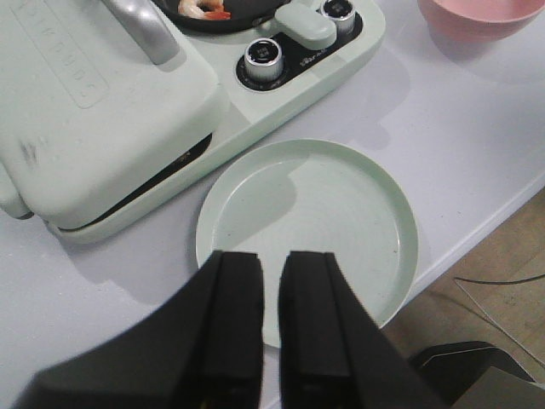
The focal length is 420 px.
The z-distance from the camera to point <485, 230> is 36.9 cm.
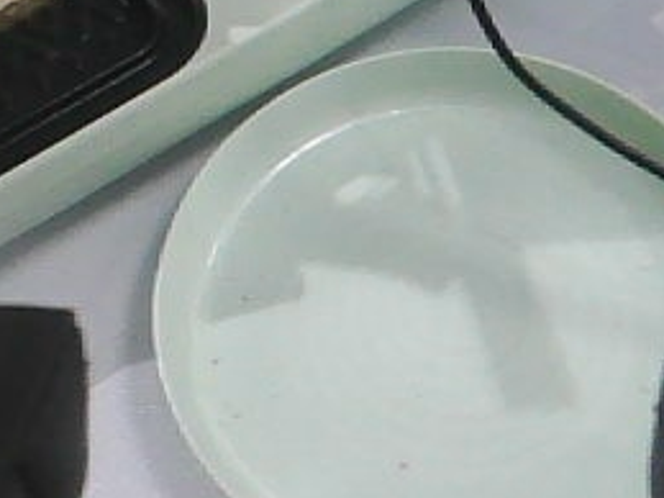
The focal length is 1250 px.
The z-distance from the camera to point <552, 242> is 41.1 cm.
